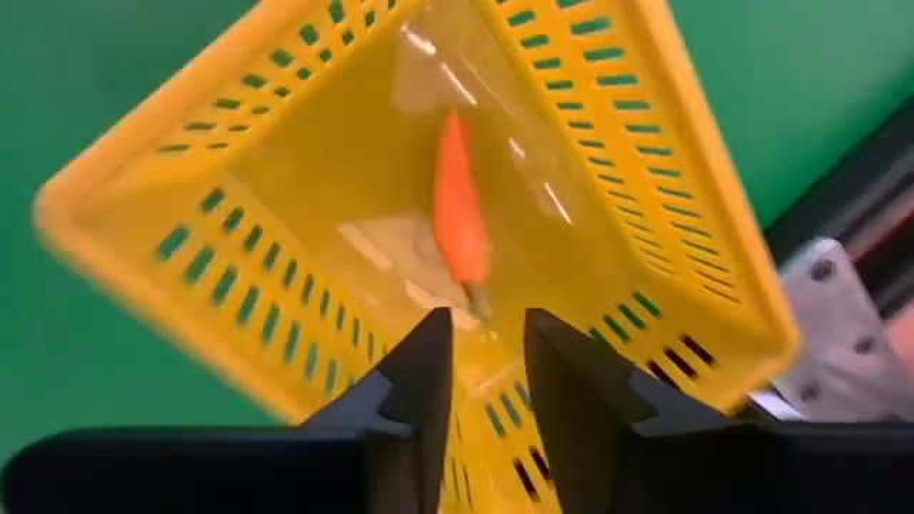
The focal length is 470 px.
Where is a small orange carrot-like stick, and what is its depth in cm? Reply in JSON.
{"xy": [461, 237], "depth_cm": 14.6}
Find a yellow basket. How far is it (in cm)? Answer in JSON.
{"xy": [236, 212], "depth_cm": 13.3}
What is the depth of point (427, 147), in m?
0.142
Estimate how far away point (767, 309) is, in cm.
12.7
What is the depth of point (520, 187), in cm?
15.4
